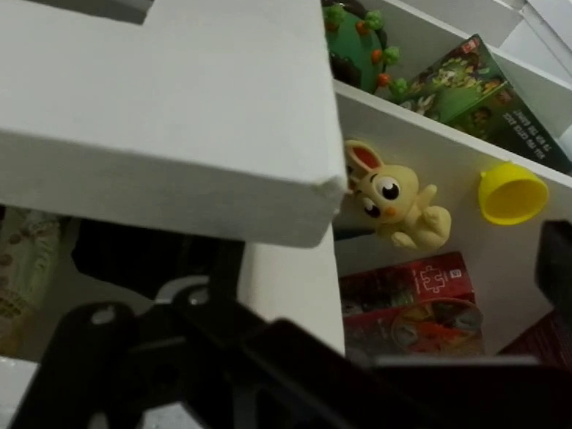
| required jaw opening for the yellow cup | 0.06 m. |
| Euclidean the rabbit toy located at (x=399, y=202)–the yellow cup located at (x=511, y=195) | 0.11 m. |
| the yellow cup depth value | 0.49 m. |
